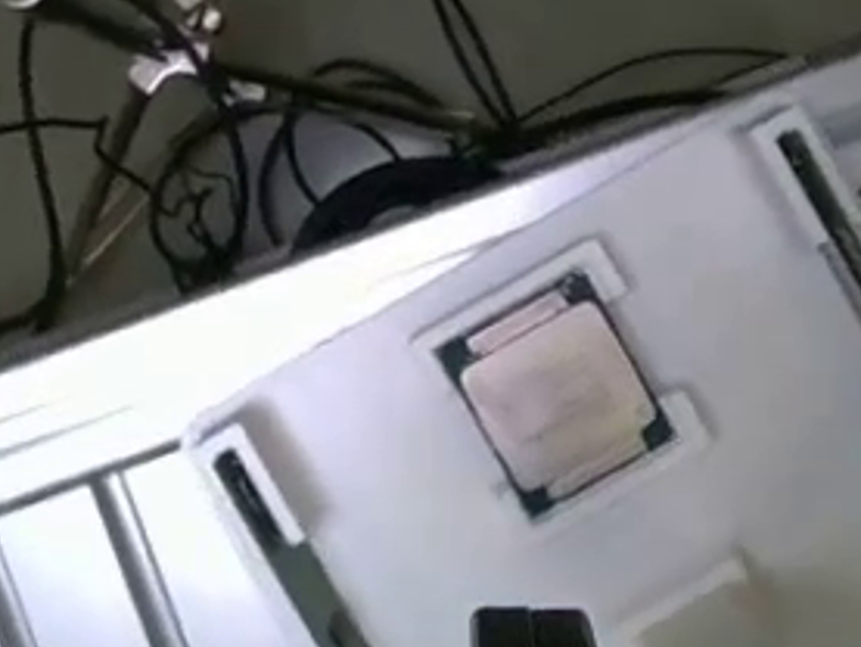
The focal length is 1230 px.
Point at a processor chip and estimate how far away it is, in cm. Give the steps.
Position in the image: (545, 374)
Endpoints: (509, 310), (604, 478)
Apparent span = sqrt((604 - 509)^2 + (478 - 310)^2) = 193 px
True span: about 5.1 cm
Distance = focal length * true span / apparent span = 1230 * 5.1 / 193 = 32.5 cm
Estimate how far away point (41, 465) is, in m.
0.343
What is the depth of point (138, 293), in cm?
114.2
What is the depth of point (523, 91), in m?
1.204
